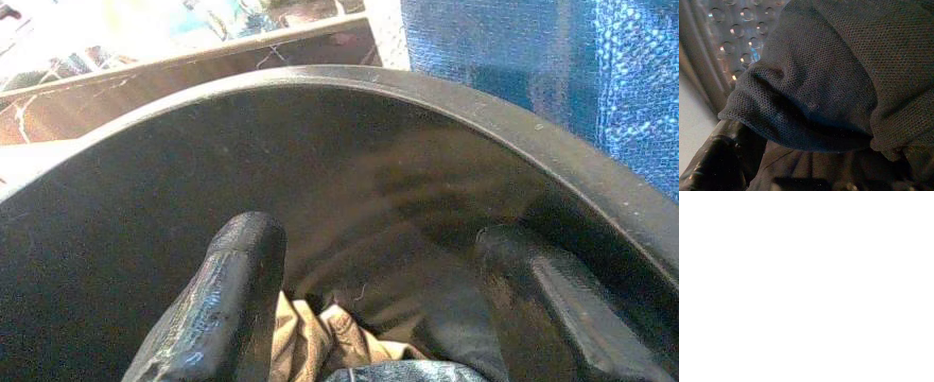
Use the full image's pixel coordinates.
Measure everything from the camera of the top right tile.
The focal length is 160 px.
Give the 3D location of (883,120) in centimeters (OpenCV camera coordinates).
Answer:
(3.0, 1.0, 6.3)

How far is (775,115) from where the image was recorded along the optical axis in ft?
0.197

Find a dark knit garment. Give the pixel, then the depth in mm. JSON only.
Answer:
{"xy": [830, 79], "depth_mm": 62}

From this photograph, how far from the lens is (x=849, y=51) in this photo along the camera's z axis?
0.061 meters

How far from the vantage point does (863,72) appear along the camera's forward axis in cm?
6.1

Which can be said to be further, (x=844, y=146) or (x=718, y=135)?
(x=844, y=146)

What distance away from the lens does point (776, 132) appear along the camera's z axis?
62 mm

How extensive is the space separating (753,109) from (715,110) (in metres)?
0.201

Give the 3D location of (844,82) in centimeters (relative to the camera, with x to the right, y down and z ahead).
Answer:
(1.5, -0.4, 6.2)

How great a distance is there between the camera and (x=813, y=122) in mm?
70

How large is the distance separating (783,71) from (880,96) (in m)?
0.038

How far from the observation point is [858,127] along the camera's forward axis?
0.074 metres

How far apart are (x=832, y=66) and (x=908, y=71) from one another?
25 millimetres

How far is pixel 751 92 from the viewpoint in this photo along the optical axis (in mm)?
61

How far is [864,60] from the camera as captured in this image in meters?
0.057

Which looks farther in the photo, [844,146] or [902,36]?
[844,146]

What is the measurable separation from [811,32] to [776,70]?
21 millimetres
